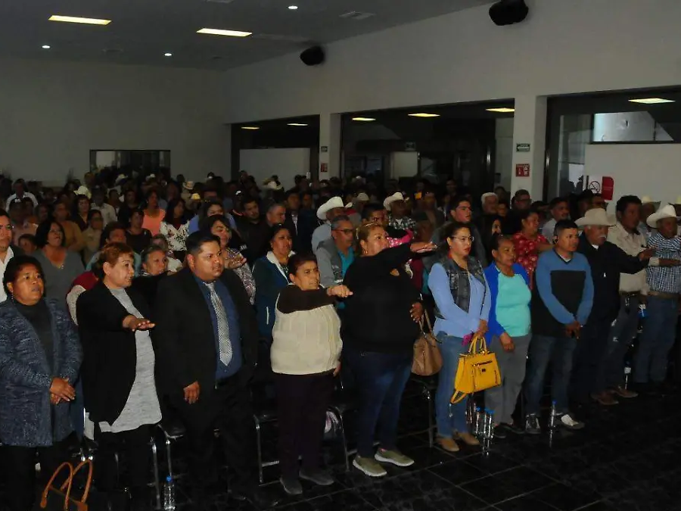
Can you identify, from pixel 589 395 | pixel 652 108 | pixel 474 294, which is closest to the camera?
pixel 474 294

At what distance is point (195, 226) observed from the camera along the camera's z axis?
302 inches

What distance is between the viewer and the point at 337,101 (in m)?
14.4

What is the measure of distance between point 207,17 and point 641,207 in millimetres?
7734

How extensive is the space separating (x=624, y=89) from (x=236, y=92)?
11.3 metres

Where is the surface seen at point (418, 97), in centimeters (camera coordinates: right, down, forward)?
(139, -281, 1232)

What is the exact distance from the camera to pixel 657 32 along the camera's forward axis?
349 inches

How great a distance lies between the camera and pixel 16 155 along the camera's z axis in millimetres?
16382

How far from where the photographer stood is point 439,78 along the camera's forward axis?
11885 millimetres

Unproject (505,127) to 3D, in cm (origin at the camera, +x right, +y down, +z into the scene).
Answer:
(267, -207, 1130)

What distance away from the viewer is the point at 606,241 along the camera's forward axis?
20.5 feet

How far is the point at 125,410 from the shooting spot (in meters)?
3.77

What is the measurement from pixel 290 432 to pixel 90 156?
14.8m

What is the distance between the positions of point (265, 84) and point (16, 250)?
41.6ft

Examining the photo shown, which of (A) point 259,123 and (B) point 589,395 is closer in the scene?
(B) point 589,395

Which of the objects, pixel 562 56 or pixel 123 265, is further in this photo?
pixel 562 56

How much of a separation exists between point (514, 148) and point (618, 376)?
505cm

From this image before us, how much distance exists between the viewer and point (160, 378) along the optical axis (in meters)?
3.94

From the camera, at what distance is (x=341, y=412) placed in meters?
4.74

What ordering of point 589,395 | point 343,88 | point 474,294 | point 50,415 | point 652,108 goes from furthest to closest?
point 343,88
point 652,108
point 589,395
point 474,294
point 50,415

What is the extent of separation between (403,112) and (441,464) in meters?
9.11

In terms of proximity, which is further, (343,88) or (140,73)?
(140,73)

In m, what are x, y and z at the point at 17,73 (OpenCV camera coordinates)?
(-7.87, -4.44, 16.26)
